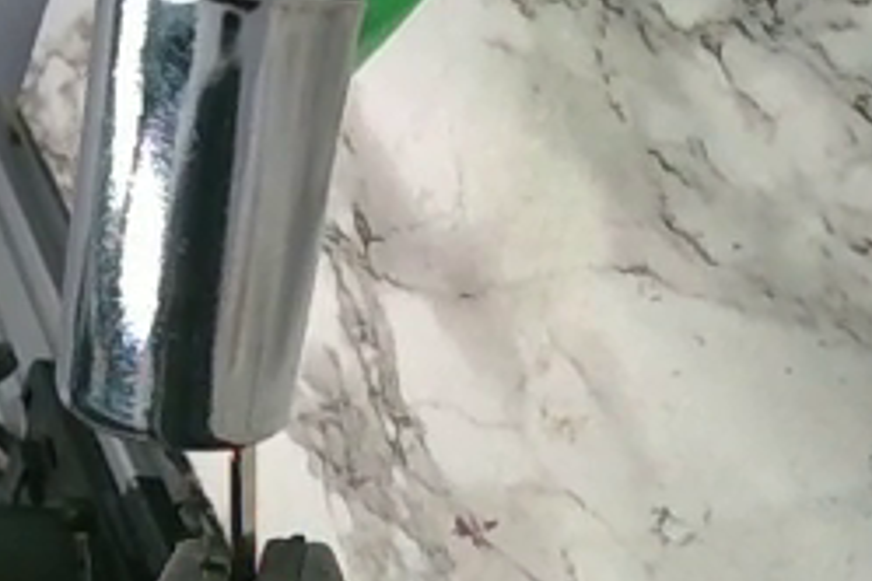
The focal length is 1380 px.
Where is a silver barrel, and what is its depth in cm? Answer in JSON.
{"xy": [218, 85], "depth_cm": 10.6}
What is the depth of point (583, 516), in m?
0.266
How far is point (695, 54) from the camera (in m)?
0.252
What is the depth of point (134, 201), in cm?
11.0
